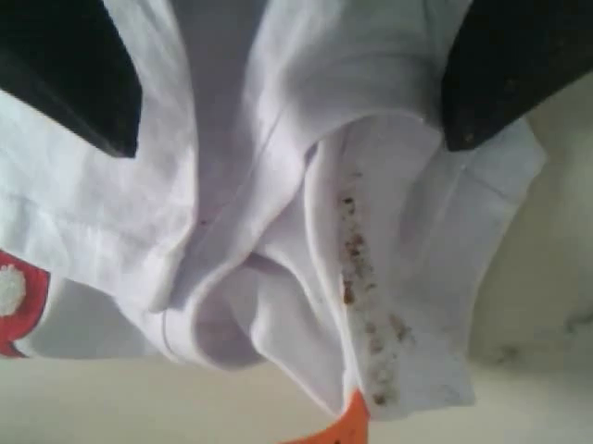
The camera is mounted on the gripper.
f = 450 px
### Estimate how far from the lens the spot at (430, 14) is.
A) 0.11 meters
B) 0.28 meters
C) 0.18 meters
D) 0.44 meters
A) 0.11 meters

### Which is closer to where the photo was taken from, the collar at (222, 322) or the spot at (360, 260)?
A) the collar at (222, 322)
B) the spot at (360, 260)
B) the spot at (360, 260)

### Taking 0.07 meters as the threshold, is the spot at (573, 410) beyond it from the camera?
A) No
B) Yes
B) Yes

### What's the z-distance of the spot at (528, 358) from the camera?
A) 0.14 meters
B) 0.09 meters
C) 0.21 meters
A) 0.14 meters

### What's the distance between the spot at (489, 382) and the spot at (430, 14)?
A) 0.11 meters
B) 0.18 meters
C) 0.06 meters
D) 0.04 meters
A) 0.11 meters

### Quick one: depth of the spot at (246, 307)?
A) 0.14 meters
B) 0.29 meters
A) 0.14 meters

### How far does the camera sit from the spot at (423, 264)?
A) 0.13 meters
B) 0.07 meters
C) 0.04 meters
A) 0.13 meters

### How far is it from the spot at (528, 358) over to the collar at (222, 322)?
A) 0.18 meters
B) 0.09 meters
B) 0.09 meters

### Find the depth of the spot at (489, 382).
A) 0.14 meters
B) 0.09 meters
A) 0.14 meters

